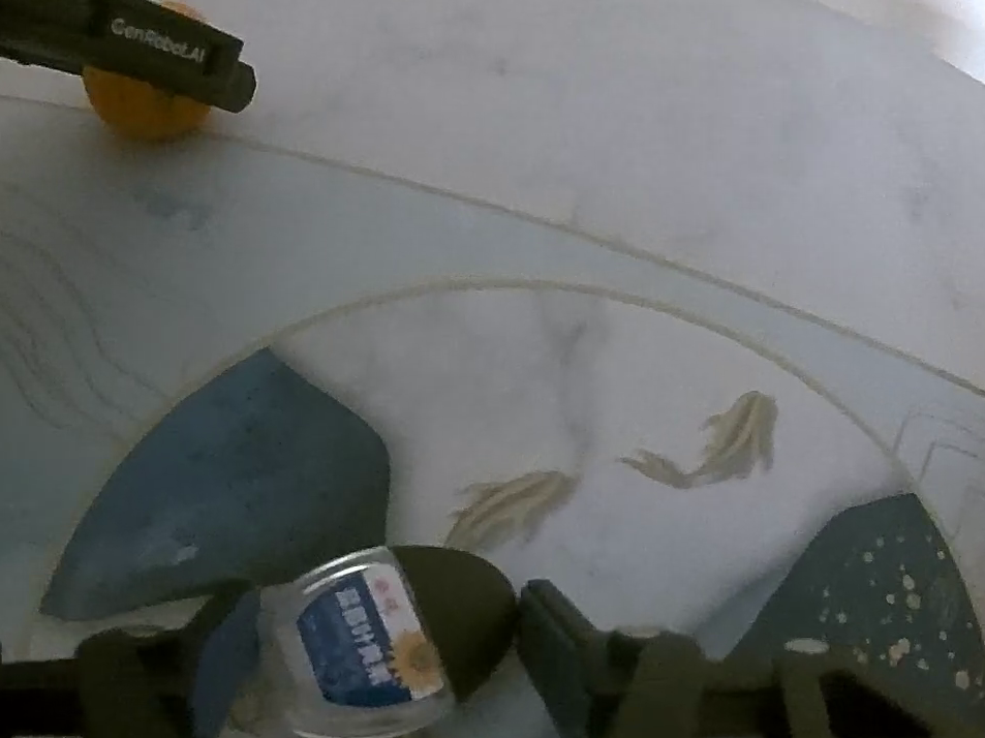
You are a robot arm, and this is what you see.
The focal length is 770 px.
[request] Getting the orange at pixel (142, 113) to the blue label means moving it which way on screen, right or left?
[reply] right
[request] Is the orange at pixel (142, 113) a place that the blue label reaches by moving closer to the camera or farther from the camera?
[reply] farther
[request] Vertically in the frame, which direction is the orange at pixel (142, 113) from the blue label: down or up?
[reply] up
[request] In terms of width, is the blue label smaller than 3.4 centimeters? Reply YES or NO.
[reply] YES
